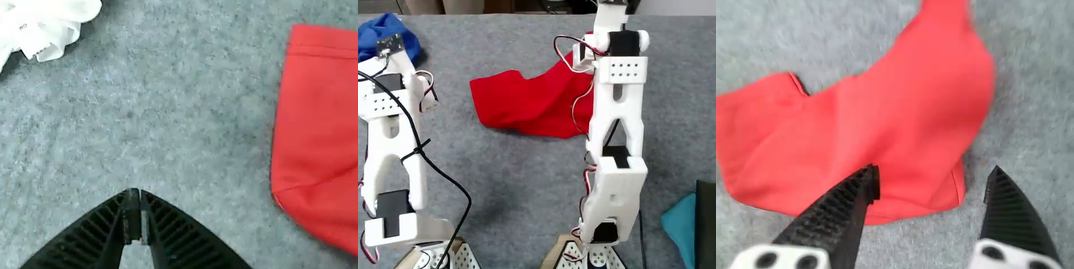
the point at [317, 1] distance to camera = 0.22 meters
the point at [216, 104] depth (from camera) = 0.21 meters
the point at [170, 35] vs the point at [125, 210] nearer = The point at [125, 210]
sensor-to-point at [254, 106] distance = 0.21 meters
